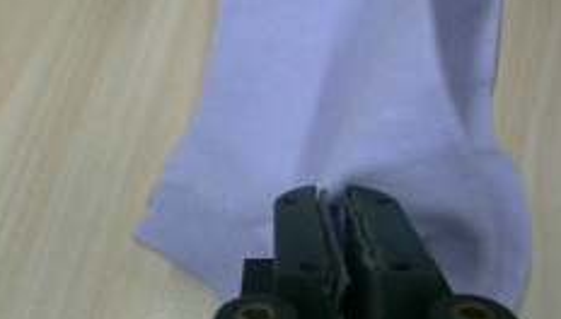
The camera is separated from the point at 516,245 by 12.3 centimeters.
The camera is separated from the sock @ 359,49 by 15.0 centimeters.
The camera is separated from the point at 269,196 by 14.1 centimeters.
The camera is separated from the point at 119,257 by 14.9 centimeters.
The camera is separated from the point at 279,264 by 7.8 centimeters.
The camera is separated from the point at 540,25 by 15.3 centimeters.
